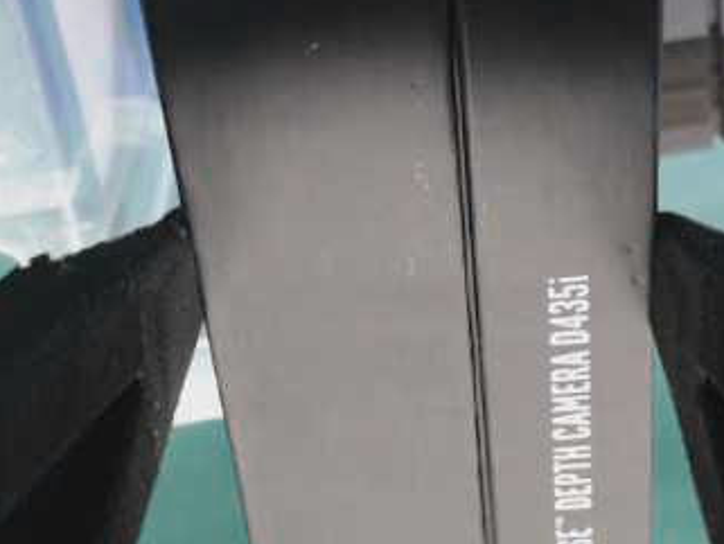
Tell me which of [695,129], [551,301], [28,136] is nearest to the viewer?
[551,301]

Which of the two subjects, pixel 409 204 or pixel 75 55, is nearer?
pixel 409 204

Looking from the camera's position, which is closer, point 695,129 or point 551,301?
point 551,301

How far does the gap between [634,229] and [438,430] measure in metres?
0.04

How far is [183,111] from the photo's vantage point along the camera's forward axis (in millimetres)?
147

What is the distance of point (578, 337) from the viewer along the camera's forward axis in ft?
0.53

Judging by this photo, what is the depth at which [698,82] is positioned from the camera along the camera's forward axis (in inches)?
13.84

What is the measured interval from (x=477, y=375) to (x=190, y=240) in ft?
0.12

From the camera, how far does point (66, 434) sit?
125 millimetres

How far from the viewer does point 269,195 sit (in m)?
0.15

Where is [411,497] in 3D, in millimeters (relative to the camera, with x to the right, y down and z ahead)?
(6, 28, 178)

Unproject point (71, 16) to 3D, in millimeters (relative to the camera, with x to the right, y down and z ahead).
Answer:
(-65, -58, 320)

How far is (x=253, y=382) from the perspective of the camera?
0.17 metres

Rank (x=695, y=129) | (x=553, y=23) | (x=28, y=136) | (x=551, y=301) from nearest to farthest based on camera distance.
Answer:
(x=553, y=23)
(x=551, y=301)
(x=28, y=136)
(x=695, y=129)

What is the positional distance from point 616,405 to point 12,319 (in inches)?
2.96

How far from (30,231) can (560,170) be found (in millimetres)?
179

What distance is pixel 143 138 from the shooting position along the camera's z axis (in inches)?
14.99

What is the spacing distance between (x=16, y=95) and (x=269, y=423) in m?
0.14

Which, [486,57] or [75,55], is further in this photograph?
[75,55]

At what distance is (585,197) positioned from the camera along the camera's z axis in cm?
15.2

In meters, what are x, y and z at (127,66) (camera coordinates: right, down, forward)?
(-0.061, -0.054, 0.371)

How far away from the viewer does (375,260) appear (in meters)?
0.16
